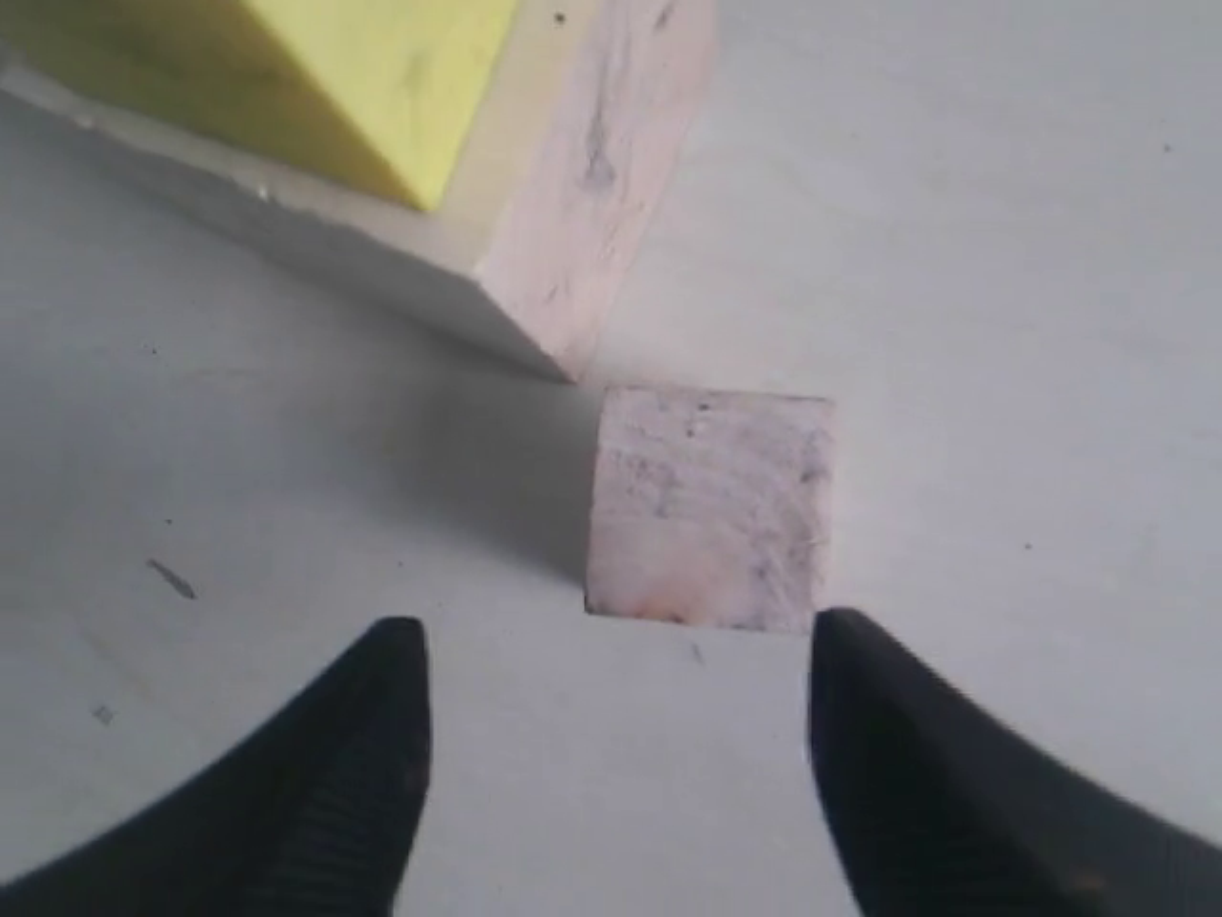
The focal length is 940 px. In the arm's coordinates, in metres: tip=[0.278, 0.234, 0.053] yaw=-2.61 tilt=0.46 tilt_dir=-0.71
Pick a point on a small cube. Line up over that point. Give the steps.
Small cube: at (711, 509)
Where the gripper would land: (646, 643)
Gap right in the image ≈ 0.010 m
Gap up in the image ≈ 0.022 m
Image right, in the arm's axes = (cos(yaw), sin(yaw)) = (cos(-2.61), sin(-2.61)) = (-0.862, -0.507)
Image up, in the arm's axes = (-sin(yaw), cos(yaw)) = (0.507, -0.862)
Move = gap right × image right + gap up × image up = 0.010 × (-0.862, -0.507) + 0.022 × (0.507, -0.862) = (0.003, -0.024) m
Goal = tip + move = (0.278, 0.234) + (0.003, -0.024) = (0.281, 0.210) m
Distance to move = √(0.003² + (-0.024)²) = 0.024 m
Lined up before moving (within 0.02 m)? 0.024 ≥ 0.02, so no
